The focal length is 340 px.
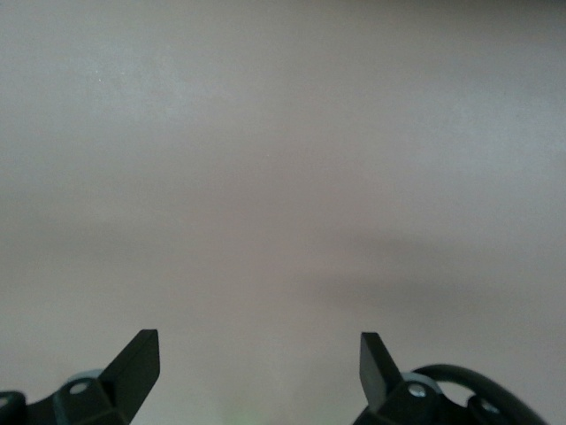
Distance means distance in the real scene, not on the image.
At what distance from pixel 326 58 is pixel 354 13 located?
0.259ft

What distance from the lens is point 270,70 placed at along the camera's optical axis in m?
0.55

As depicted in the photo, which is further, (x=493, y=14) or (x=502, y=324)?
(x=502, y=324)

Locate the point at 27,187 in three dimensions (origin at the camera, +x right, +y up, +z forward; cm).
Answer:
(-43.9, 4.5, 57.9)

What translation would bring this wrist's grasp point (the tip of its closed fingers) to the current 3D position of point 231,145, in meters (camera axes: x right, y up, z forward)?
(-0.079, 0.173, 0.405)

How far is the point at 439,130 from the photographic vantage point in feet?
1.84

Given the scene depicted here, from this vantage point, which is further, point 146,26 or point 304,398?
point 304,398

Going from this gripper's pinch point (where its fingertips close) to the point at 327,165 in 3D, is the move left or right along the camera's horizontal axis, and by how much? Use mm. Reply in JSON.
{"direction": "right", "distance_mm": 82}

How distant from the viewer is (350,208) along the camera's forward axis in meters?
0.58

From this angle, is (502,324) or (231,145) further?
(502,324)

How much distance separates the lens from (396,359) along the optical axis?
63.3 cm

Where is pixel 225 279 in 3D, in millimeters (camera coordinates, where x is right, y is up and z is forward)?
(-105, -116, 609)

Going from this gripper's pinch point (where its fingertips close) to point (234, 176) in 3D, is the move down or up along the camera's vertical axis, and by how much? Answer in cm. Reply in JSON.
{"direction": "up", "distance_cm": 12.2}

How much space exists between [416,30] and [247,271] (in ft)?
1.58

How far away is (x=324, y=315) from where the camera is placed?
24.46 inches

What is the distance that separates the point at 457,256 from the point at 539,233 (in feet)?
0.47

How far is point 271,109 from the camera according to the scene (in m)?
0.56

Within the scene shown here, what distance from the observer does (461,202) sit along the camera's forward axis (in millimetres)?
580

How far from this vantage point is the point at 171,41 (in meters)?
0.54

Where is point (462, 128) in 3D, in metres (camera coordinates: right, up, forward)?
(0.292, 0.140, 0.559)

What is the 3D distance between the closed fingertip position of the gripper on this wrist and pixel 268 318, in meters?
0.48

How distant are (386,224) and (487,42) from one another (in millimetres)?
327

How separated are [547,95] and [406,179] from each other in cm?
25.8

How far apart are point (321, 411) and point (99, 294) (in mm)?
473

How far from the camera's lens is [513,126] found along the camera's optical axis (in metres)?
0.56
